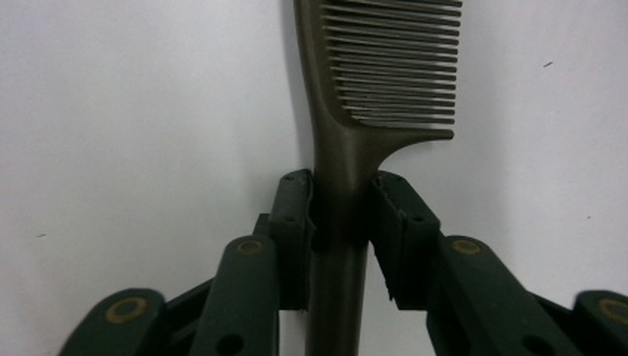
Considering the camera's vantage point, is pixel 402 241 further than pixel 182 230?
No

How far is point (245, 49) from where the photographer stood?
0.092m

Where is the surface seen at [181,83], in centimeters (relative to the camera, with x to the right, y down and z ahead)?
(-3.8, -2.7, 9.2)

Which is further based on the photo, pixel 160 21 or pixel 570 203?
pixel 570 203

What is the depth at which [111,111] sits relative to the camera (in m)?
0.090

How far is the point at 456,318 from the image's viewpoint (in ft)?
0.199

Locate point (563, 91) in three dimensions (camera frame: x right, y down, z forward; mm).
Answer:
(88, -30, 112)

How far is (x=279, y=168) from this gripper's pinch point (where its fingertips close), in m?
0.024

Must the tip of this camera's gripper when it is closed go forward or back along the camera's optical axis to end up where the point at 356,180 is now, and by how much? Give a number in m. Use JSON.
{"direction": "back", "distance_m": 0.028}

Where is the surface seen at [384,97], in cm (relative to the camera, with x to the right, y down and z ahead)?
(1.8, -2.1, 8.3)

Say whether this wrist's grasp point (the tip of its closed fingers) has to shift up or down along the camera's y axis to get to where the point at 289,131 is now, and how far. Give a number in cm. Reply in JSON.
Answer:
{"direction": "up", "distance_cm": 2.1}

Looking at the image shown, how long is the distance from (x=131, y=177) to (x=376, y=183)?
72 millimetres

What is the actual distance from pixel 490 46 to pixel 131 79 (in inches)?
4.34

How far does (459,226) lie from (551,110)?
52 millimetres

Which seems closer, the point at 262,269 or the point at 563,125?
the point at 262,269

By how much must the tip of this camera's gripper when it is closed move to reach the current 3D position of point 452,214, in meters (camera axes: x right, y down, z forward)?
(0.042, 0.007, 0.004)

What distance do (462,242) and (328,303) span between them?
0.042 meters

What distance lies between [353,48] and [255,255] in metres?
0.054

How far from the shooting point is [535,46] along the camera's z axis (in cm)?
10.6

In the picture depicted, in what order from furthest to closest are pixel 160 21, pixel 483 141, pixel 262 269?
pixel 483 141
pixel 160 21
pixel 262 269

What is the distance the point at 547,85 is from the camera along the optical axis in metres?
0.110

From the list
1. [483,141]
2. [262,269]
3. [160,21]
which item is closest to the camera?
[262,269]

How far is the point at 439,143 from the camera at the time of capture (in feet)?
0.357

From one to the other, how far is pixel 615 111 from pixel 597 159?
0.059 feet

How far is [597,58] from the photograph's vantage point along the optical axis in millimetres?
111

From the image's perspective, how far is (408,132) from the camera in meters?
0.085

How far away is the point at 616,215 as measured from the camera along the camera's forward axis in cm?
12.9
